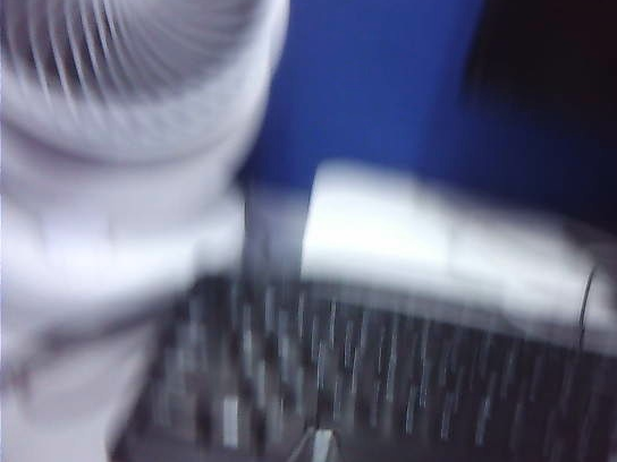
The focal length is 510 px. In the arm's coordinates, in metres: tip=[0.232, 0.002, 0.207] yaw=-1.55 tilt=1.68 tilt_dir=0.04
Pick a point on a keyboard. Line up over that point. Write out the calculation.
Keyboard: pixel (374, 388)
Spot straight below the gripper: below the picture
Offset right in the picture ≈ 0.033 m
Offset up in the picture ≈ 0.147 m
Picture right, in the arm's axes = (cos(yaw), sin(yaw)) = (cos(-1.55), sin(-1.55)) = (0.021, -1.000)
Picture up, in the arm's axes = (-sin(yaw), cos(yaw)) = (1.000, 0.021)
Move = offset right * picture right + offset up * picture up = 0.033 * (0.021, -1.000) + 0.147 * (1.000, 0.021) = (0.148, -0.030) m
New position = tip + move = (0.232, 0.002) + (0.148, -0.030) = (0.380, -0.028) m
Distance to move = sqrt(0.148^2 + (-0.030)^2) = 0.151 m
Lined up to begin with (within 0.02 m)? 0.151 >= 0.02, so no
